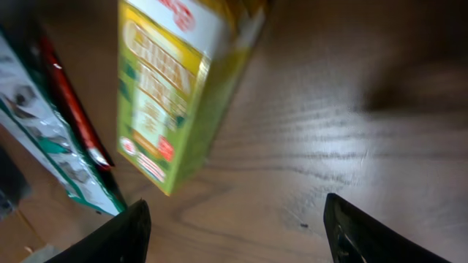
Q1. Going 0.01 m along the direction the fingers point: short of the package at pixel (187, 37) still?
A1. Yes

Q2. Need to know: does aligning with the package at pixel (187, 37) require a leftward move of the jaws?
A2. Yes

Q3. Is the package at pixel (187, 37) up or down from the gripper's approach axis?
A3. Up

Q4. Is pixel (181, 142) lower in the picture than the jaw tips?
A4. No

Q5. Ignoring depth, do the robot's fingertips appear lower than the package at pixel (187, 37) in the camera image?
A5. Yes

